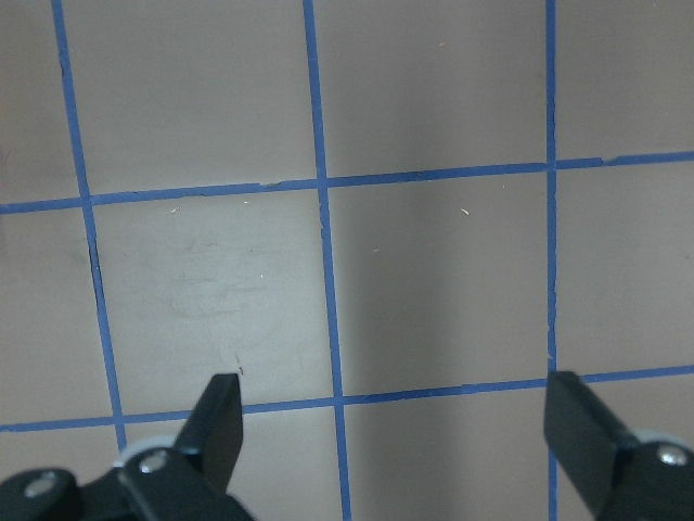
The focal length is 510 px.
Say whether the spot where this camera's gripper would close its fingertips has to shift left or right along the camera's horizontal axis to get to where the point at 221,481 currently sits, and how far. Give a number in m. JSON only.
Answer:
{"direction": "left", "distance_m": 0.043}

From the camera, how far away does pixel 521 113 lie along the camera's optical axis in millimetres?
517

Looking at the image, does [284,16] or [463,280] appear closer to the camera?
[284,16]

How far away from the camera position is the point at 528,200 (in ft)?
1.74

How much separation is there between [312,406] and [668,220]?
17.03 inches

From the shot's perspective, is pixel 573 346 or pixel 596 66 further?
pixel 573 346

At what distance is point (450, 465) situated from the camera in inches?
22.52

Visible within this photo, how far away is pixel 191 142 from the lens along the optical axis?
19.92 inches

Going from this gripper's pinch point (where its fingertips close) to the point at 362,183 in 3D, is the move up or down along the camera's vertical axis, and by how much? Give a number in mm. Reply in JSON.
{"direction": "up", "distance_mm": 115}

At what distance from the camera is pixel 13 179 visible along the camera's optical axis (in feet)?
1.65

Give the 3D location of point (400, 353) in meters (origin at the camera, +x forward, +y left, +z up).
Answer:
(0.549, -0.049, -0.102)

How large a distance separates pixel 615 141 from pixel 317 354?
38.4 cm

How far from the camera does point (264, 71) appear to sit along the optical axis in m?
0.50

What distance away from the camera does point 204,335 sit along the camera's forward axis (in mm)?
536

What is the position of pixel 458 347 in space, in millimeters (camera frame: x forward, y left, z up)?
(552, -111, -97)

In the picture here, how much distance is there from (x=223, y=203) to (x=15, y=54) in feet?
0.79

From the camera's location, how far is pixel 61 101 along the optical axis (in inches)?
19.47

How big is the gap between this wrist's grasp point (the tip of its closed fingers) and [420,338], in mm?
396

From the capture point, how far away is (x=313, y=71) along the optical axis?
1.645 ft

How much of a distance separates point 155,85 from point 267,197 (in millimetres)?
152

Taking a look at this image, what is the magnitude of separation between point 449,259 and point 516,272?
0.245 feet

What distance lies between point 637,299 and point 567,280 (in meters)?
0.08

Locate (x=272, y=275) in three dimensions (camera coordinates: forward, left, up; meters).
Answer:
(0.530, 0.087, -0.017)

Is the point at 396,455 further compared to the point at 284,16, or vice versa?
the point at 396,455

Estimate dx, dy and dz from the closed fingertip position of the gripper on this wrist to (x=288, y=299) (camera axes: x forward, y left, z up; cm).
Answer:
(37.5, 8.2, -0.4)
